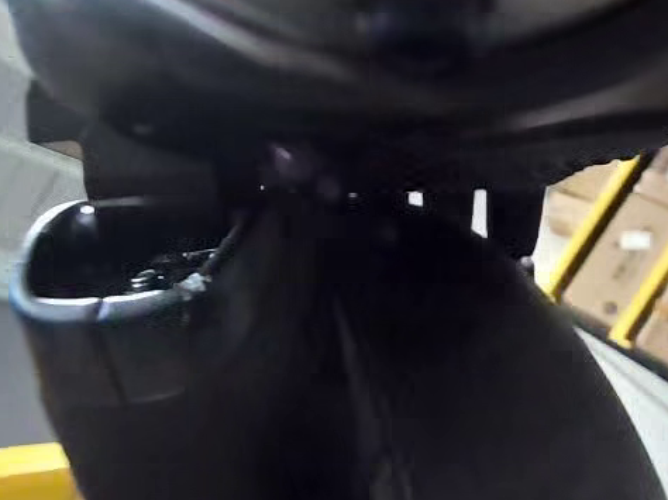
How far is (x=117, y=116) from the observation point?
0.222 ft

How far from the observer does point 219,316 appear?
0.182ft

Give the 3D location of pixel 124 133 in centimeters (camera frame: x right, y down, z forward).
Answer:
(-3.2, -1.8, 6.9)

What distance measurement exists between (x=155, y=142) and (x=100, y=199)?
1.2 cm

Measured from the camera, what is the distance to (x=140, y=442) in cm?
6.2

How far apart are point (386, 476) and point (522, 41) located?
6.2cm

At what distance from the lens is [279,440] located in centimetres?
6.4

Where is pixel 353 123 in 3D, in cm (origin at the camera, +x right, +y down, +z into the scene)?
(0.3, -1.8, 6.2)

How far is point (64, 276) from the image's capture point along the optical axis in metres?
0.067

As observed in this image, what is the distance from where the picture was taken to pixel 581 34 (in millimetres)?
50

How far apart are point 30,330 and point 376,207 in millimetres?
56

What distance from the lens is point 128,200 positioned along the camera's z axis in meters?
0.069

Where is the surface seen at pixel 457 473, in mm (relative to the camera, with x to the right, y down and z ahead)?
(18, 33, 60)

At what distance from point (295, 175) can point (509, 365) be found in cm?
4.8

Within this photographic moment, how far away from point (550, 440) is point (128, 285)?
6.8 cm

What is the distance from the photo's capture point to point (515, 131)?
0.060 meters

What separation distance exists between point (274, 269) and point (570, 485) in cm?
5.6

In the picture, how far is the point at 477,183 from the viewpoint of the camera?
7.4cm
